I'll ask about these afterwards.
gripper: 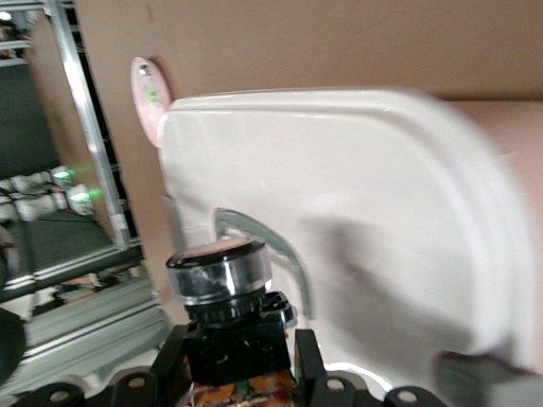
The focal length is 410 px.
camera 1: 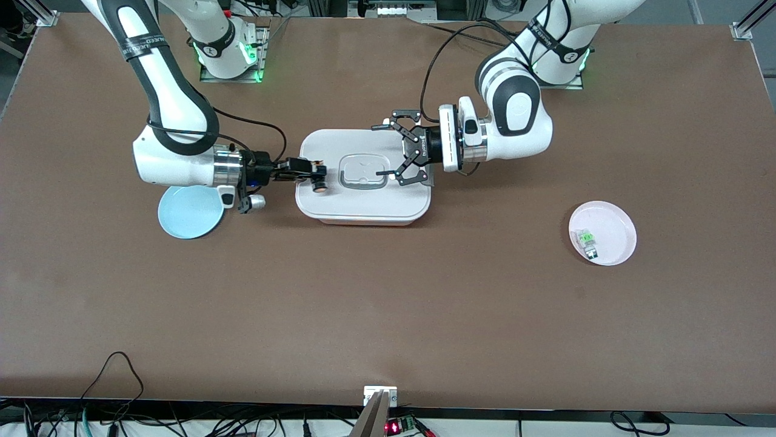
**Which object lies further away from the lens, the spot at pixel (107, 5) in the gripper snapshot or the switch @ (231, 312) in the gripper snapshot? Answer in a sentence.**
The more distant is the spot at pixel (107, 5) in the gripper snapshot.

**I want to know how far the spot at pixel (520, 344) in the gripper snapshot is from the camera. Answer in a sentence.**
Its depth is about 12.7 centimetres.

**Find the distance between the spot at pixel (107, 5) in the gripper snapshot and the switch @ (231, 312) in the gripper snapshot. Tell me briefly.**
Approximately 102.4 centimetres.

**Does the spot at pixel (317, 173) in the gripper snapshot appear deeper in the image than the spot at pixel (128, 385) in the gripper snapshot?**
yes

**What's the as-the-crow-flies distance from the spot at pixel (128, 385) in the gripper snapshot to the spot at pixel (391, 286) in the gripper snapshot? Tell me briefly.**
roughly 9.9 centimetres

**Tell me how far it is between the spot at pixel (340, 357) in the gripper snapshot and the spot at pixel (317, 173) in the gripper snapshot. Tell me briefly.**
Roughly 9.6 centimetres in a straight line.

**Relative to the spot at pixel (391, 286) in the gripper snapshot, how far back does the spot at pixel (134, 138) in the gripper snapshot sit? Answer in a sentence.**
Depth difference is 95.1 centimetres.

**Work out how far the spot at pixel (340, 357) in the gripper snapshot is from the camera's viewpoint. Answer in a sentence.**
The camera is 20.6 centimetres from the spot at pixel (340, 357) in the gripper snapshot.

